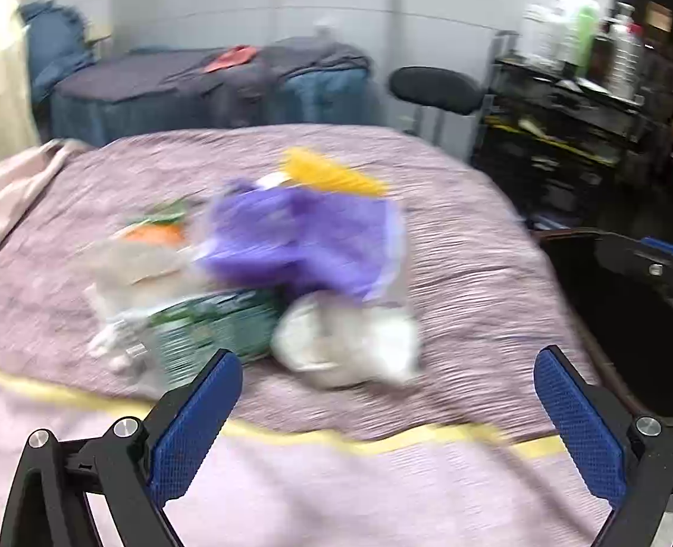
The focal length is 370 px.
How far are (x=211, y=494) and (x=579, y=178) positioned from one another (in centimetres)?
85.3

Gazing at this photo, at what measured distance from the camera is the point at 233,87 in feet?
2.509

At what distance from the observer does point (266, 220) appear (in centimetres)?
22.3

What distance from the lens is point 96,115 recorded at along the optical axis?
111.7 cm

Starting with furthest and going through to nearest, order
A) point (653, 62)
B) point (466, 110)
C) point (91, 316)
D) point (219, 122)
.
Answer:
point (653, 62)
point (466, 110)
point (219, 122)
point (91, 316)

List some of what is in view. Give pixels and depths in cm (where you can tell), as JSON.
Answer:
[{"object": "purple wrapper", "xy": [305, 237], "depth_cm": 20.8}, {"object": "orange-and-clear wrapper", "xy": [150, 246]}, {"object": "black wire cart", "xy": [567, 145]}, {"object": "purple cloth-covered table", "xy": [448, 264], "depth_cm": 29.5}, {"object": "white crumpled wad", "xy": [347, 343], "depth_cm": 20.6}, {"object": "green packet", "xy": [210, 325], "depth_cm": 19.4}]

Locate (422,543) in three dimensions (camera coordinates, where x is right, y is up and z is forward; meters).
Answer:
(0.032, -0.120, 0.126)

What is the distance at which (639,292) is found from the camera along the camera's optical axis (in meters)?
0.378

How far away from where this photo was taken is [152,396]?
7.56 inches

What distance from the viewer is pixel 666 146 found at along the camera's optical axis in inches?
70.97

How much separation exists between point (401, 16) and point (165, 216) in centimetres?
118.2

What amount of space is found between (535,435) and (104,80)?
1738 millimetres

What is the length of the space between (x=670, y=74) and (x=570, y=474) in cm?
299.3

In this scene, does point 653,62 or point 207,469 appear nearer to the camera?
point 207,469

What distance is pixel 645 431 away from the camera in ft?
0.175

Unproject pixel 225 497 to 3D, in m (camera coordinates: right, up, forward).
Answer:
(-0.059, -0.111, 0.152)

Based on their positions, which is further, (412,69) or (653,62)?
(653,62)

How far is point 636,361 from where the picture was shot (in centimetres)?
38.3
